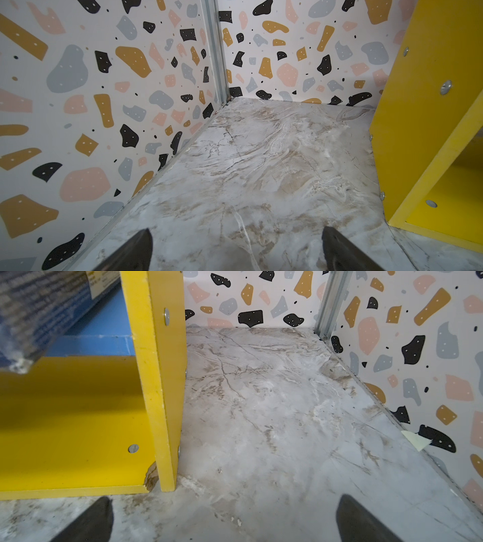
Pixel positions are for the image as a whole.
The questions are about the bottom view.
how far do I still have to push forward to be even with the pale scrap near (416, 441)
146 mm

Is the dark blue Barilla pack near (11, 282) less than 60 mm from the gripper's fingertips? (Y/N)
N

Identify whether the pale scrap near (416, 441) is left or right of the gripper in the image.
right

